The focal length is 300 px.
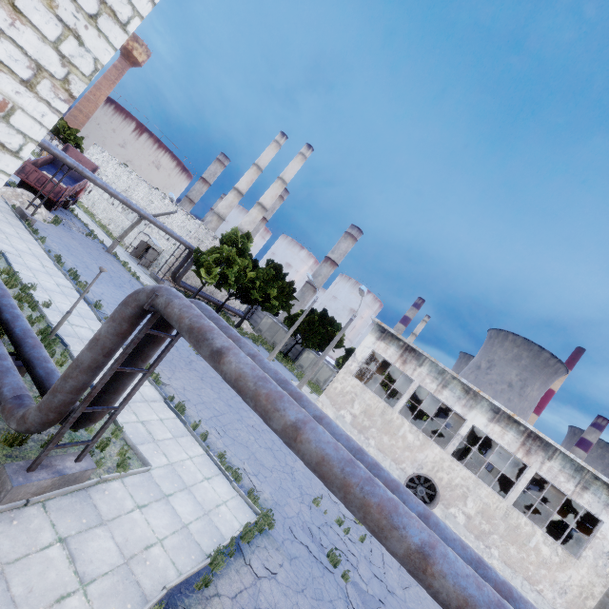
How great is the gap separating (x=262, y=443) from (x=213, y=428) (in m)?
3.27

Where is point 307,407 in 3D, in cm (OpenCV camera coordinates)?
(6, 196, 578)

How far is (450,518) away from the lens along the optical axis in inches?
762

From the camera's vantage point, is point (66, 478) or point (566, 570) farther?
point (566, 570)

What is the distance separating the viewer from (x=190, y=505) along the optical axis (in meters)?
9.23

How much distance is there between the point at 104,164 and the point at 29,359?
45.1 m

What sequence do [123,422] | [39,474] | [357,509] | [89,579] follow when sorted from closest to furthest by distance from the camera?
[357,509], [89,579], [39,474], [123,422]

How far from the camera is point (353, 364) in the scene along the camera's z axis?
2378 centimetres

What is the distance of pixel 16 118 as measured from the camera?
3447mm

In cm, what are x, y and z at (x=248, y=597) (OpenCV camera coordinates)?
(-145, 761, 792)

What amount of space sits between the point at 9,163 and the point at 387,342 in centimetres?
2269

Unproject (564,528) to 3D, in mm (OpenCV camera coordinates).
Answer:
(20900, 17996, 24453)

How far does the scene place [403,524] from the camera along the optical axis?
3.97 metres

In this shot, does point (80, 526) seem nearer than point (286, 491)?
Yes

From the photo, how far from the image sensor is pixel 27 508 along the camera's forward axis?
6.26 metres

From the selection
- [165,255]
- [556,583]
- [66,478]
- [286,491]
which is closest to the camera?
[66,478]

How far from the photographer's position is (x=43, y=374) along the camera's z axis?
8039 mm

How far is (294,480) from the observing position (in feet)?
49.5

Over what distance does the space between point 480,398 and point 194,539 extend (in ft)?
63.6

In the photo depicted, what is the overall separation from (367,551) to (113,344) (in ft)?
47.4

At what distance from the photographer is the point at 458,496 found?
19.6 m

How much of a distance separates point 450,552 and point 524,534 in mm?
20957

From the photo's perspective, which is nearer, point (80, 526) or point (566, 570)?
point (80, 526)
